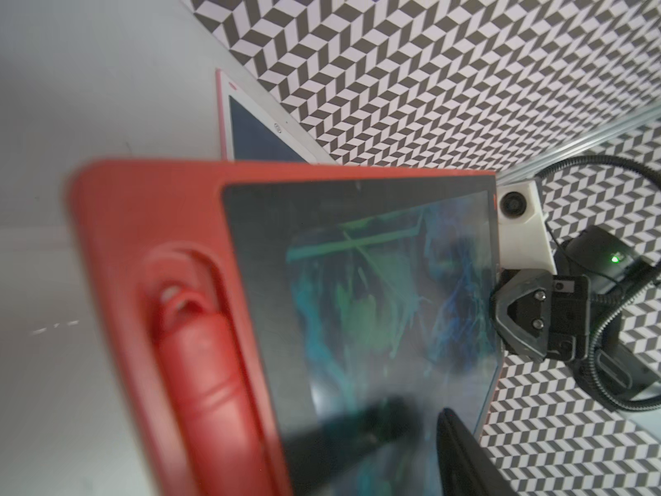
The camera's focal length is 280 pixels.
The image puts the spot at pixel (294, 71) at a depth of 16.5 in.
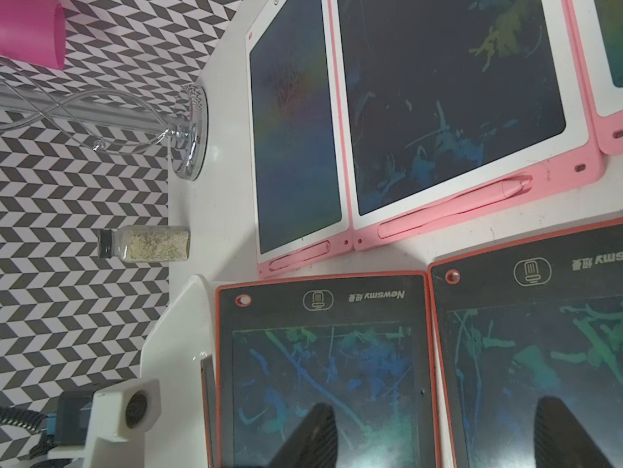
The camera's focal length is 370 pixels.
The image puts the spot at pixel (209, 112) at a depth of 24.6 in.
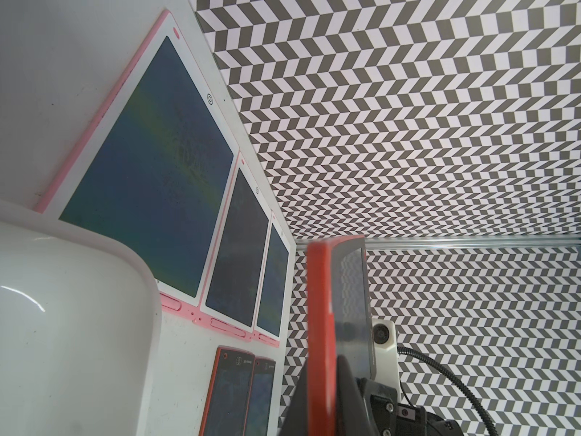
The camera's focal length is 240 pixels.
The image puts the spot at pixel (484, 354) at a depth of 26.2 in.
